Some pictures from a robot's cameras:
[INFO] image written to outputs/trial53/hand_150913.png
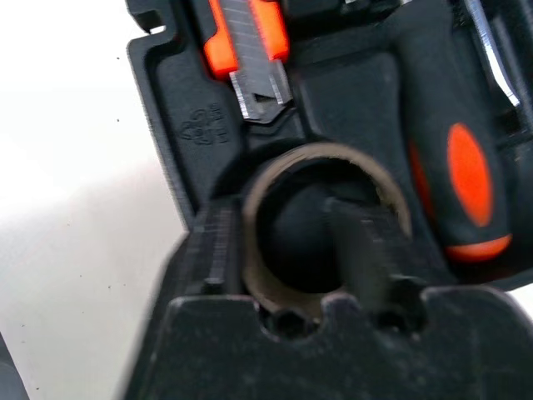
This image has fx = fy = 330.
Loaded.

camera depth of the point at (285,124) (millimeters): 106
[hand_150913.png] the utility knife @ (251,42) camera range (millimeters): 102
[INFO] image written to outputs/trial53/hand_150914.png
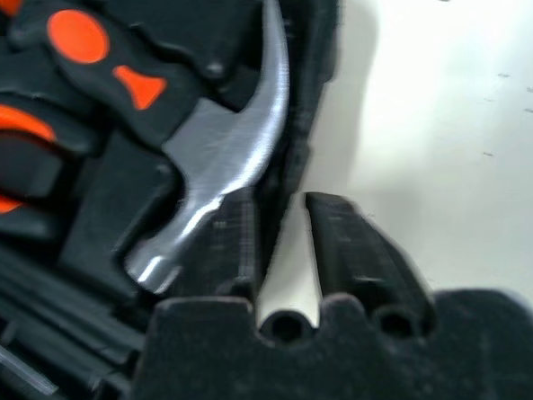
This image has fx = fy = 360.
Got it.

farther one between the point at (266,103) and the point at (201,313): point at (266,103)
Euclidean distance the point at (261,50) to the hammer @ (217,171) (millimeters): 53
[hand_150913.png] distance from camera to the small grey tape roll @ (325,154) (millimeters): 105
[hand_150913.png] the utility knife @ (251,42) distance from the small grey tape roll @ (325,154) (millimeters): 42
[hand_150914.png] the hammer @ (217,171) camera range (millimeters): 113
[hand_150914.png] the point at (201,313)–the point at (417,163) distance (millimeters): 92
